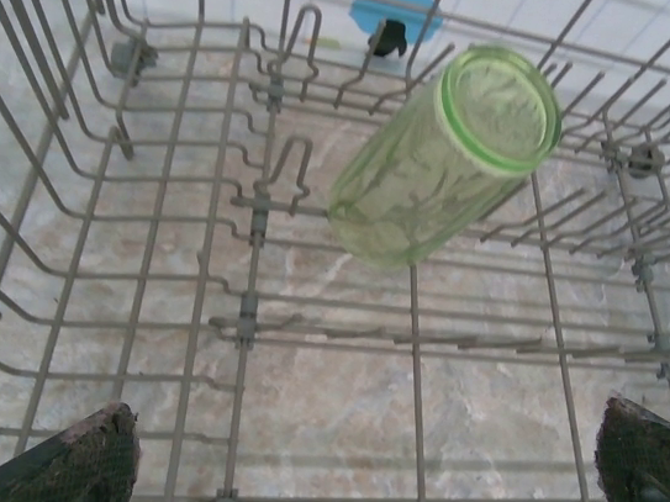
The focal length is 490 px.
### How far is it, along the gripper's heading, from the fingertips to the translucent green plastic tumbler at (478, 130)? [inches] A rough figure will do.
6

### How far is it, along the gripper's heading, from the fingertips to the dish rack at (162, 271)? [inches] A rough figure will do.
9

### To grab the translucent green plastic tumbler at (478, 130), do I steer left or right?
right

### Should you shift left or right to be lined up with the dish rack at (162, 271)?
left

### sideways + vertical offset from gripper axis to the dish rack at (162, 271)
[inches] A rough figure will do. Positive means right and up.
(-5, -3)

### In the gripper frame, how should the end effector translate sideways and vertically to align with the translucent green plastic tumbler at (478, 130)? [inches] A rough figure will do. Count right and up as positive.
(2, 1)

